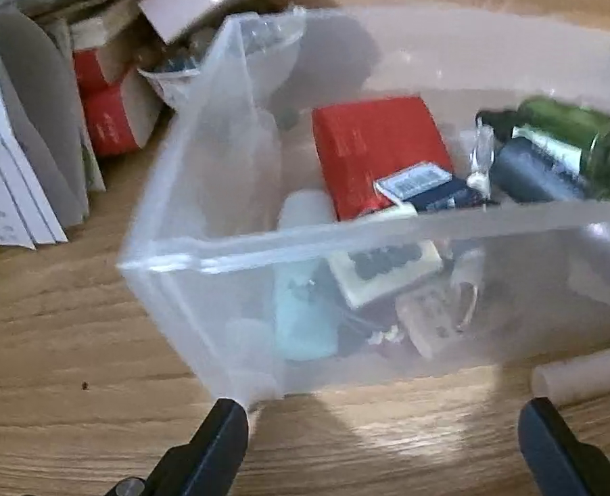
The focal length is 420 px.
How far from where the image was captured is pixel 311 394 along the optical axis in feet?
0.433

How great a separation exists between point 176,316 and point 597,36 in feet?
0.836

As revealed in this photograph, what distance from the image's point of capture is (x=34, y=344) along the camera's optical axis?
0.162 m

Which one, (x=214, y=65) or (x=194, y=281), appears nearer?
(x=194, y=281)

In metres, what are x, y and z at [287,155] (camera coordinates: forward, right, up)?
(0.222, -0.010, 0.050)

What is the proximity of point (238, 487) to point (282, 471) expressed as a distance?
0.050 feet

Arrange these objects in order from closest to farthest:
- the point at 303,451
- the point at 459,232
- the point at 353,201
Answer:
the point at 459,232 < the point at 303,451 < the point at 353,201

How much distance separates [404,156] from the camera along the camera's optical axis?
0.174 meters

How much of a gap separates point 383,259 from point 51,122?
0.194 metres

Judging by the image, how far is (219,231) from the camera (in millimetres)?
119

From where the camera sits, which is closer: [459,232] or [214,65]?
[459,232]

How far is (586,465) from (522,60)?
0.210m

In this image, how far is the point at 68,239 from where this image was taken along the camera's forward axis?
0.683ft

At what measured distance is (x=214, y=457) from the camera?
0.086 m

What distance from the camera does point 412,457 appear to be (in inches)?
4.43

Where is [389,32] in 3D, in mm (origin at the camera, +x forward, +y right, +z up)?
(186, 37, 109)

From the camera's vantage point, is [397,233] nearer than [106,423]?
Yes

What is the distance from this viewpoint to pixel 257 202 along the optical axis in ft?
0.573

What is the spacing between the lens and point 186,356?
0.328 ft

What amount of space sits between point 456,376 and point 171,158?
0.363 feet

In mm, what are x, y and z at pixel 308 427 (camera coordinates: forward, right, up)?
(125, 0, -57)

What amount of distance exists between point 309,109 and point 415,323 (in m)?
0.152

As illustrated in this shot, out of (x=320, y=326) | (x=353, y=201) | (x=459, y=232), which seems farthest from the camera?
(x=353, y=201)
